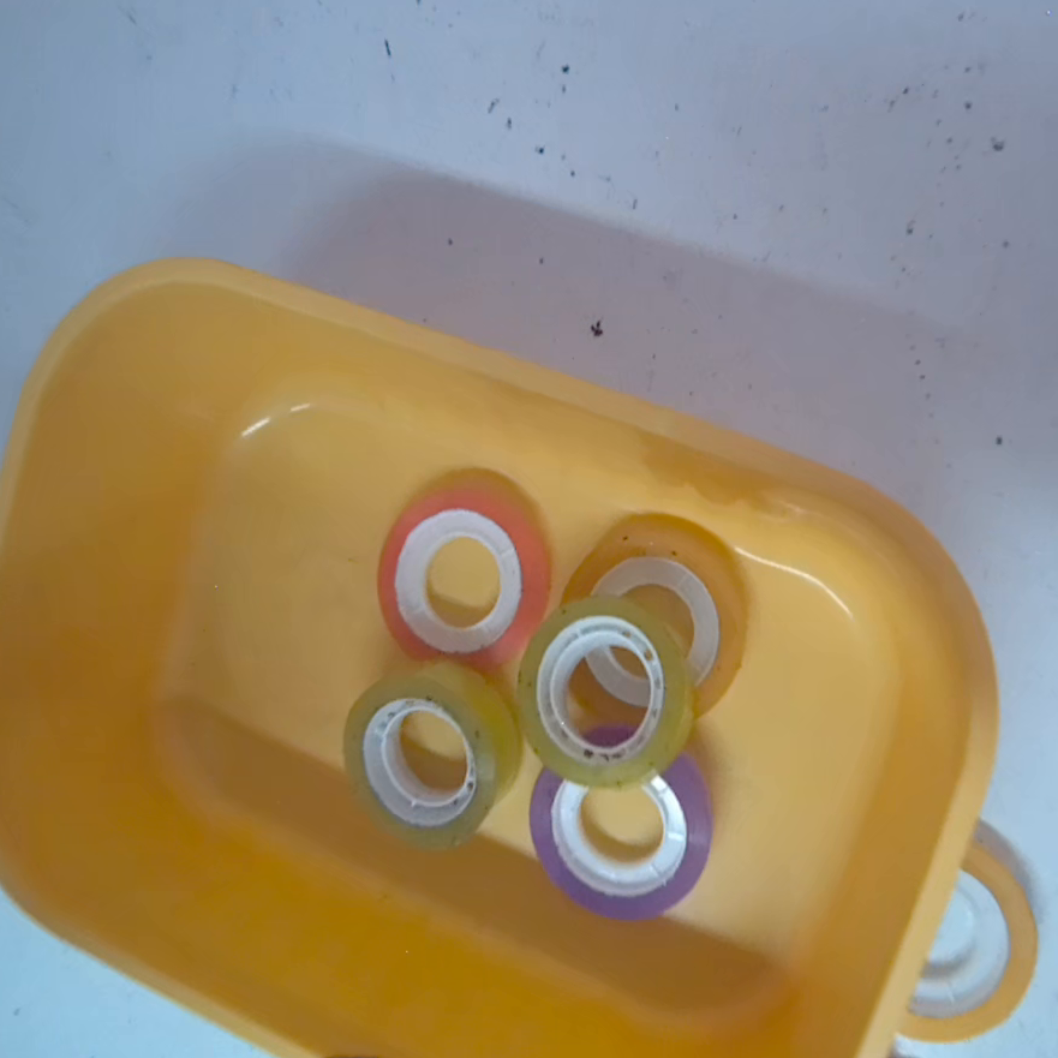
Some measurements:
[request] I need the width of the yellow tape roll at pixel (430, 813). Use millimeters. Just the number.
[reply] 47
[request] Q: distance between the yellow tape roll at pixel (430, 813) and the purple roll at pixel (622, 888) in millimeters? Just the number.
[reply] 59
